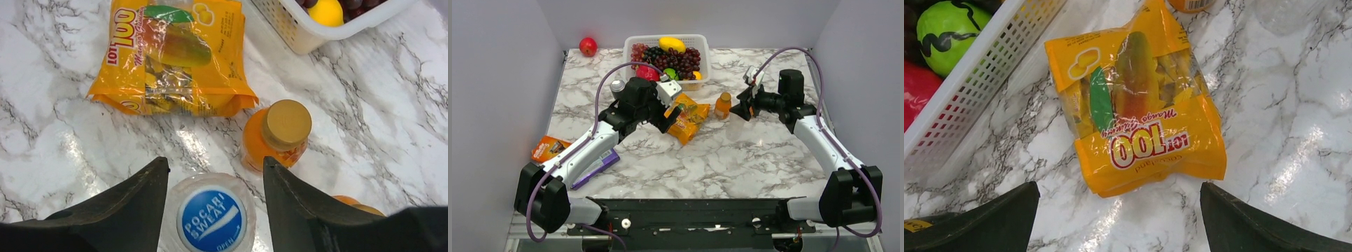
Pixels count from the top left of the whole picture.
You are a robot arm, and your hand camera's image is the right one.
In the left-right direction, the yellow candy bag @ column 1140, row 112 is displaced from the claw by 0.015 meters to the right.
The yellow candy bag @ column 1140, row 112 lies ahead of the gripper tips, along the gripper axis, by 0.105 meters.
